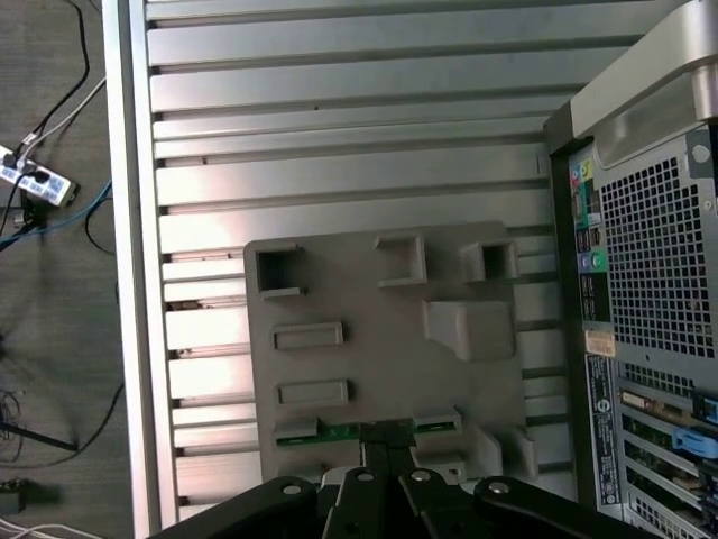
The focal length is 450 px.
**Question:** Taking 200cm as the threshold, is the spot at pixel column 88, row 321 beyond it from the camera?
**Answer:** nope

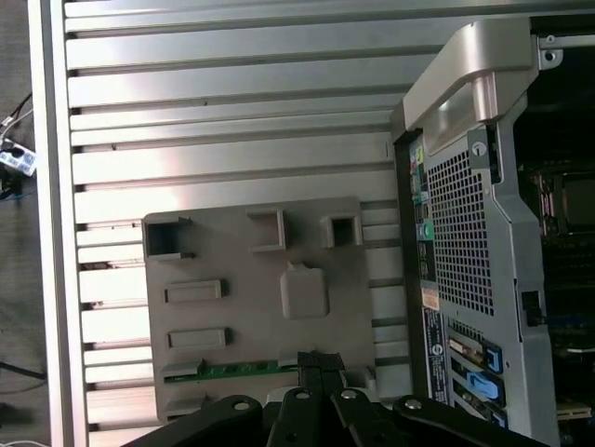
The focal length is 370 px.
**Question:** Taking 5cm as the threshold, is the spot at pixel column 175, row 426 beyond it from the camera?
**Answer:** yep

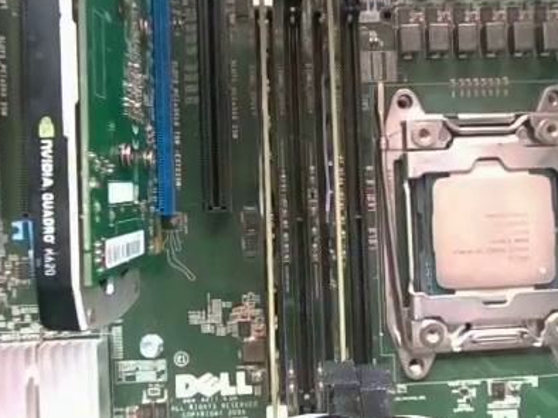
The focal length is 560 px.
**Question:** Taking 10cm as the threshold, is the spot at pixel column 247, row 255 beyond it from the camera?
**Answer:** yep

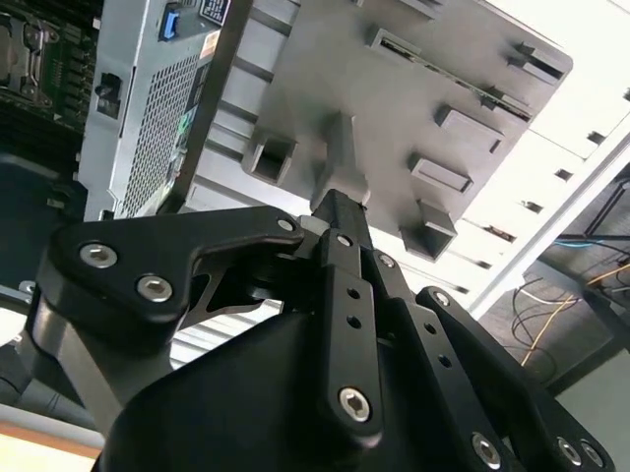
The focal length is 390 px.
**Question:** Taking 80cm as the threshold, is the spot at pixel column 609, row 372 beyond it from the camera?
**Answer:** yep

